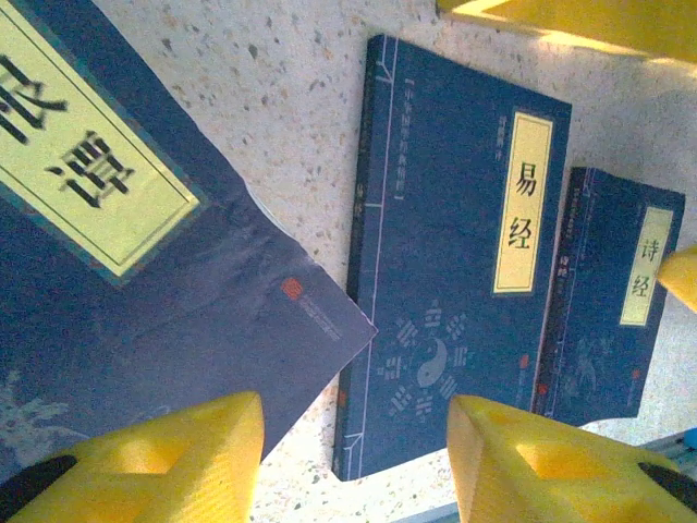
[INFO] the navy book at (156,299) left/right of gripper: Left
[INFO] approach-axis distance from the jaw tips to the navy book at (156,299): 3.3 cm
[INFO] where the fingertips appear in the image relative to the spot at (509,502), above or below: Above
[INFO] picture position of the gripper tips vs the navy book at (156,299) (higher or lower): Lower
